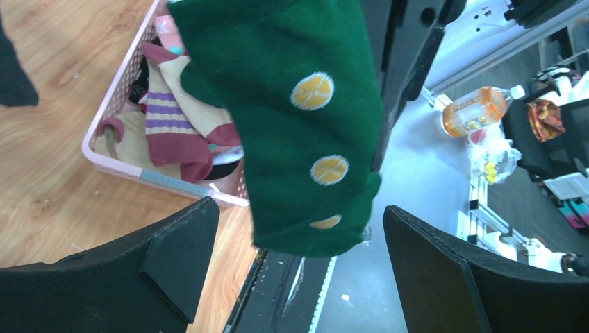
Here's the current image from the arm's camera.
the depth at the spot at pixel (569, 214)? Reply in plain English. The spot at pixel (569, 214) has a depth from the camera of 339.6 cm.
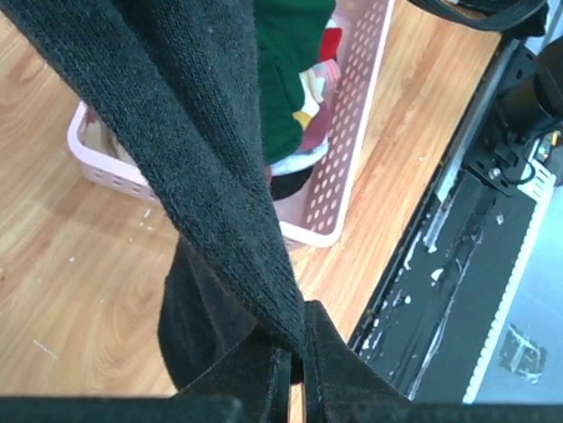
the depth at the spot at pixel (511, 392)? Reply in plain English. The spot at pixel (511, 392) has a depth from the camera of 52.9 cm.
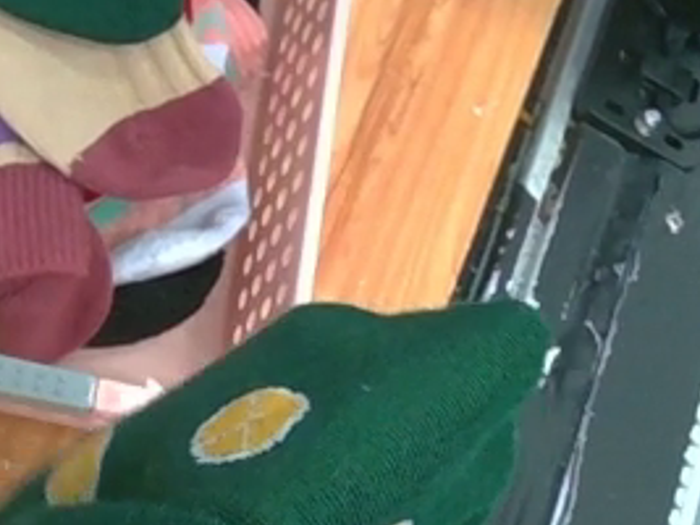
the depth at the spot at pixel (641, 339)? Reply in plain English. The spot at pixel (641, 339) has a depth from the camera of 53.7 cm.
